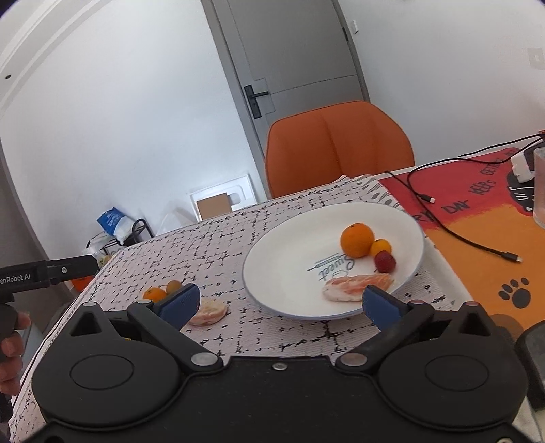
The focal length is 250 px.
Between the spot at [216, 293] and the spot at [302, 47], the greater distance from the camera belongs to the spot at [302, 47].
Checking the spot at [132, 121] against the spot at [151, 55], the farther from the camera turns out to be the spot at [132, 121].
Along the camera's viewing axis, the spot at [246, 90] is 1.5 m out.
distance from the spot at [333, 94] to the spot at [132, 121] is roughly 1.5 m
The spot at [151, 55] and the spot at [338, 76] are 1.3 m apart.
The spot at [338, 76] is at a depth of 1.5 m.
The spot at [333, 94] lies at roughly 1.5 m from the camera.
